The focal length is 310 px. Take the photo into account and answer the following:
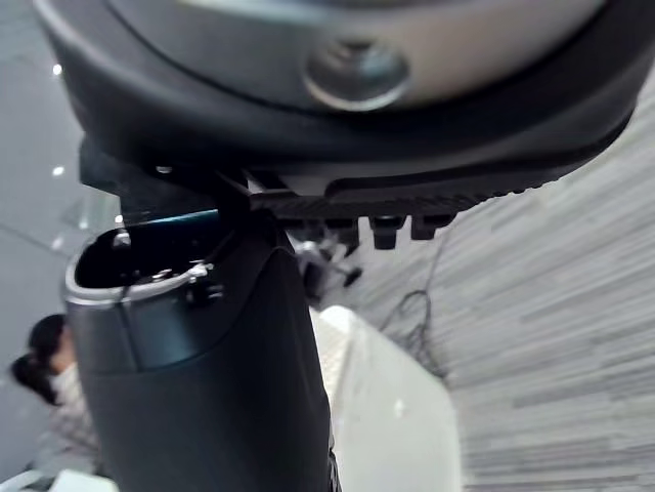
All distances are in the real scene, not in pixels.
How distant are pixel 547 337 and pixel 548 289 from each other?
0.120m

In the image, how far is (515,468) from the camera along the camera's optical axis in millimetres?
685

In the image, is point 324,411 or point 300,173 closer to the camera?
point 300,173

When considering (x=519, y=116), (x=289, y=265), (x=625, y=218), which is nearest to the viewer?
(x=519, y=116)

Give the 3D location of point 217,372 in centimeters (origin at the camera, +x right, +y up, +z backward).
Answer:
(-2.3, -2.5, -6.2)

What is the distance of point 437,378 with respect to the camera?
91.0 centimetres

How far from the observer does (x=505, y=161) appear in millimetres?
64

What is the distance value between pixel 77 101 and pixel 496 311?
95.8 cm

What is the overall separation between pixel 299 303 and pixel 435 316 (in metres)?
1.014

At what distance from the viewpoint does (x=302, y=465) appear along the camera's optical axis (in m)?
0.076

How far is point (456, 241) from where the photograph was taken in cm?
106.8

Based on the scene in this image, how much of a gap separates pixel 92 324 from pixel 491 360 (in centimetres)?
91.8

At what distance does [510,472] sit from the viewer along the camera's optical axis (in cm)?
69.0

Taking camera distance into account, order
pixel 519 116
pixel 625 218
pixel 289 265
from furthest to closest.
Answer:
pixel 625 218 → pixel 289 265 → pixel 519 116

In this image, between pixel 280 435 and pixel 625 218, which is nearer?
pixel 280 435

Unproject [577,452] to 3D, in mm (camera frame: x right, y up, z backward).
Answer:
(485, -402, -604)

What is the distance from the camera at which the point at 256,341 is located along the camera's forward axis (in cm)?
6.8

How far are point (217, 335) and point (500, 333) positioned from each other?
912 millimetres

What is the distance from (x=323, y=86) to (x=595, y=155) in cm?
6.0

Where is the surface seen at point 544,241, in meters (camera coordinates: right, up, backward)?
(0.564, 0.023, -0.824)

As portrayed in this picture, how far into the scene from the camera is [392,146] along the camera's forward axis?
0.190 feet

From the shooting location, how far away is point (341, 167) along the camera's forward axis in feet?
0.201

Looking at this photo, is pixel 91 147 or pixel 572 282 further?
pixel 572 282
